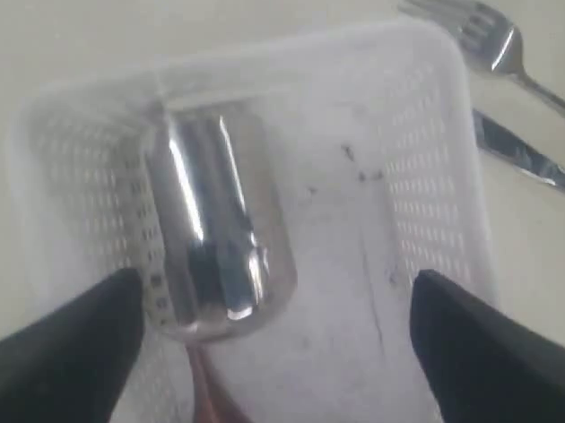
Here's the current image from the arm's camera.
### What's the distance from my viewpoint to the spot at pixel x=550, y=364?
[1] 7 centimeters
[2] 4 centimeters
[1]

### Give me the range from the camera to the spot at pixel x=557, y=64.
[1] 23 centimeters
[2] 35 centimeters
[1]

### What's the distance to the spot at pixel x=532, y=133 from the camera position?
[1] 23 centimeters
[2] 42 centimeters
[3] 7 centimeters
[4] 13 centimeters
[1]

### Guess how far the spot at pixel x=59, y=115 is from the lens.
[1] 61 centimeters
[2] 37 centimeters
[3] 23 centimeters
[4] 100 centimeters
[3]

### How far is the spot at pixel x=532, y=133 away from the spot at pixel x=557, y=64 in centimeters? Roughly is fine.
4 centimeters

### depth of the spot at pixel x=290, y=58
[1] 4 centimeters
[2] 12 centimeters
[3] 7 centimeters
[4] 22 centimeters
[4]

